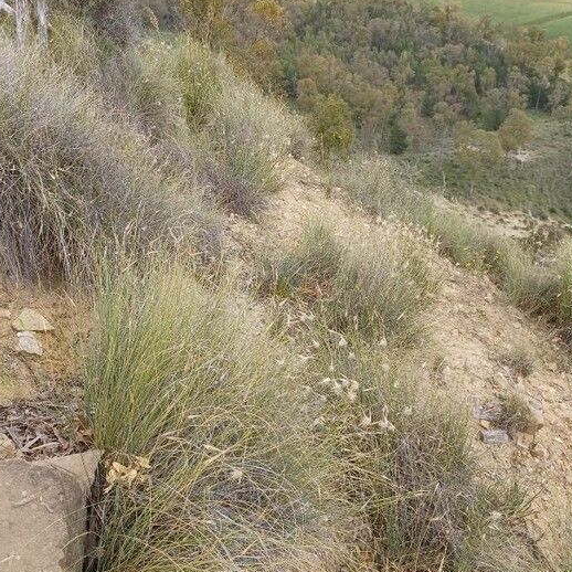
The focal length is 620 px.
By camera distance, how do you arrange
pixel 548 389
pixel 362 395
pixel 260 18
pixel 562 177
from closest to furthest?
1. pixel 362 395
2. pixel 548 389
3. pixel 260 18
4. pixel 562 177

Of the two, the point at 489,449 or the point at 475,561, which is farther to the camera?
the point at 489,449

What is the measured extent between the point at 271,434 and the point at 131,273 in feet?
2.99

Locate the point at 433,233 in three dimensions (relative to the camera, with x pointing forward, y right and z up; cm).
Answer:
(606, 143, 51)

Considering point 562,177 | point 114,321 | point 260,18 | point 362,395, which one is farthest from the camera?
point 562,177

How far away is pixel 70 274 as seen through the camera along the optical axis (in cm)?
273

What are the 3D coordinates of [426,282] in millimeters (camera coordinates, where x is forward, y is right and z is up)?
(4539, 1020, 28)

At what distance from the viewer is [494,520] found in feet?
8.14

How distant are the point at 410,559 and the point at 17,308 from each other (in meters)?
1.89

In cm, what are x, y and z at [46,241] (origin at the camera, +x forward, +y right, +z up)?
(277, -106, 20)

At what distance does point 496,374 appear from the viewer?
13.5 feet

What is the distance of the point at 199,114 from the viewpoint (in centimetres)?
610

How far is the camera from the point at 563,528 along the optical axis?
2.62m

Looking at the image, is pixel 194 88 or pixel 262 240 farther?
pixel 194 88

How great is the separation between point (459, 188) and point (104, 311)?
4500 cm

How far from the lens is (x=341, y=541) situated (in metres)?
2.29

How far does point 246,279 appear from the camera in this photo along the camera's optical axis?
383 cm

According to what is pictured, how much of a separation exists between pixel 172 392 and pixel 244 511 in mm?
426

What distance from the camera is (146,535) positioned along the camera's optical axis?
171 cm

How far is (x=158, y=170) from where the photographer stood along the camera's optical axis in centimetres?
361

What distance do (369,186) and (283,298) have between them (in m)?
3.32

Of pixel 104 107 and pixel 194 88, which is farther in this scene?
pixel 194 88

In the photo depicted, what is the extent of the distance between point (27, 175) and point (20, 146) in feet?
0.58
